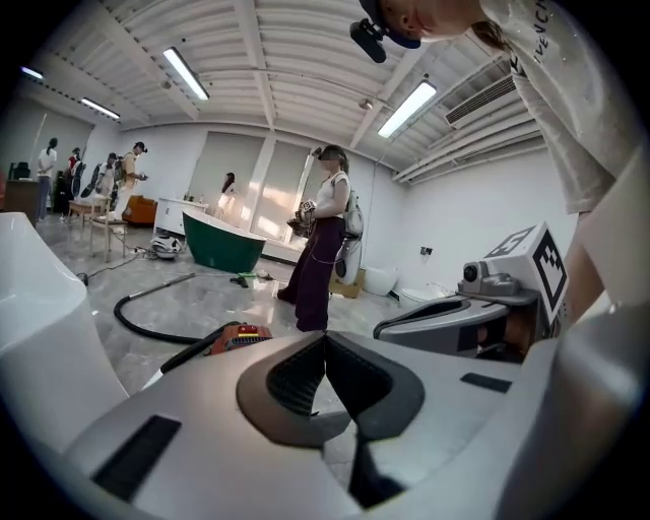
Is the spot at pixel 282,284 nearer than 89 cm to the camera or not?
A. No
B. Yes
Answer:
A
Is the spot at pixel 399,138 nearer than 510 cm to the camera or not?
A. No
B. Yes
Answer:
B
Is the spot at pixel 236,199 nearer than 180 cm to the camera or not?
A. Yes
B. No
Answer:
B
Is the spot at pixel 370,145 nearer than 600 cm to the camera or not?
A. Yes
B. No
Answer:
A
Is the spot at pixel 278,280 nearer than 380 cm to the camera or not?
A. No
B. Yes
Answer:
B
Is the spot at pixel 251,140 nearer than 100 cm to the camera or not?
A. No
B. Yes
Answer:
A
